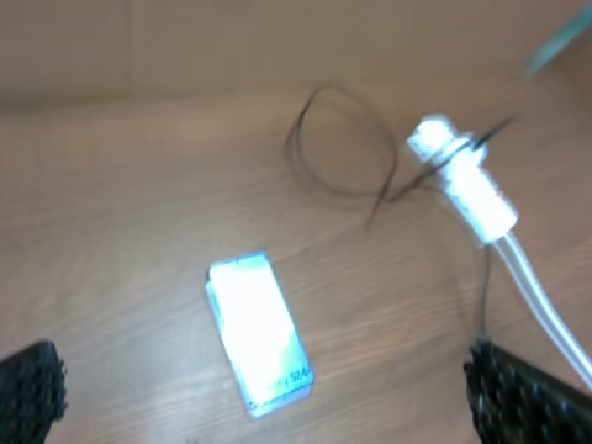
(1) Along the approach direction, how far is the phone past the fingertips?
Solution: 25.7 cm
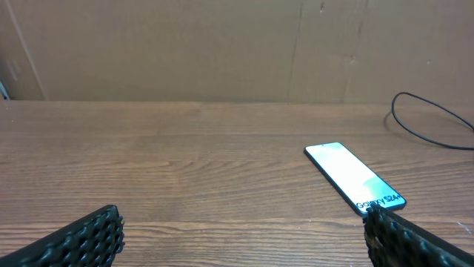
(2) Along the approach direction, how far is the phone past the fingertips?
Solution: 20.7 cm
